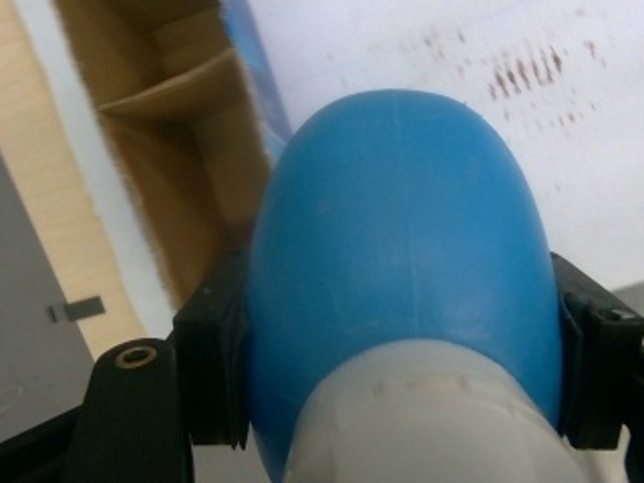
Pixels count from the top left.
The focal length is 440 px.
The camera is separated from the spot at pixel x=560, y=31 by 39.9 centimeters.
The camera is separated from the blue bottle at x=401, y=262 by 7.2 centimeters.
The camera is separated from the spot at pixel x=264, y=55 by 41.0 centimeters.
